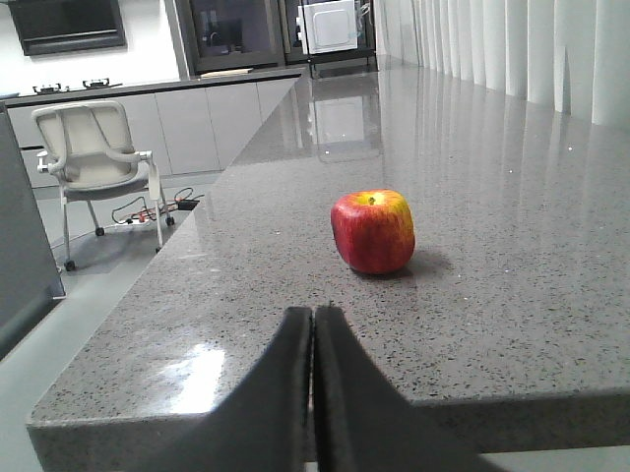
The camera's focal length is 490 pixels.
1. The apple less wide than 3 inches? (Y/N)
Y
